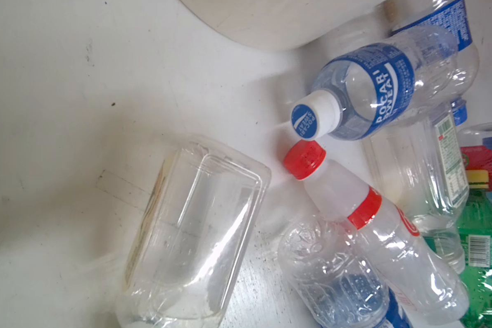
What's the Pocari Sweat bottle at <394, 74>'s width?
1. 0.169 m
2. 0.056 m
3. 0.032 m
4. 0.097 m

2.

Estimate how far from the lens the green bottle at <483, 229> is.
1. 0.191 m
2. 0.288 m

2.

Which one's nearer, the Pocari Sweat bottle at <394, 74> or the labelled bottle at <422, 279>?
1. the labelled bottle
2. the Pocari Sweat bottle

2.

